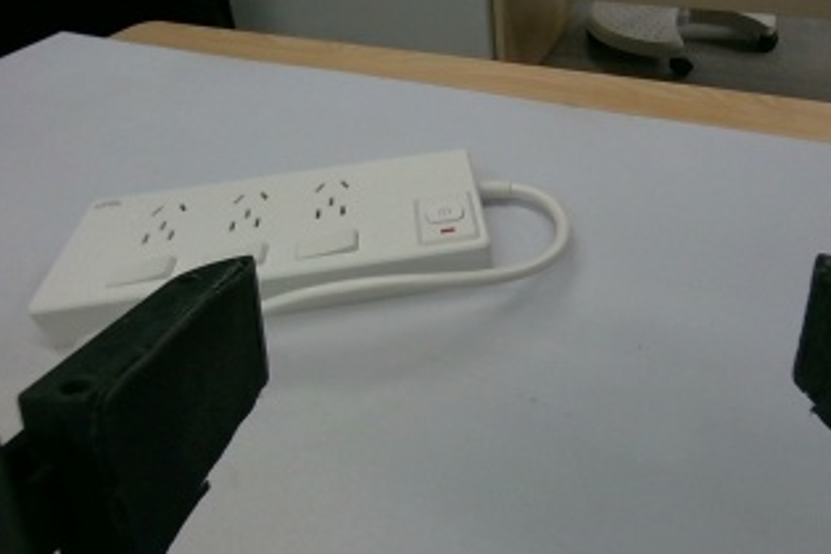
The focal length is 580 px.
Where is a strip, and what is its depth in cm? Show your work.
Position in the image: (278, 238)
Edge pixels: (48, 276), (479, 200)
Span in pixels = √((479 - 48)² + (276 - 200)²) = 438 px
Real span ≈ 21.1 cm
Distance from the camera = focal length × real span / span in pixels = 580 × 21.1 / 438 = 27.9 cm
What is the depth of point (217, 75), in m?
0.494
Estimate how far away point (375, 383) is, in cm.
24.0
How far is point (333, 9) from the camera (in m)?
1.686
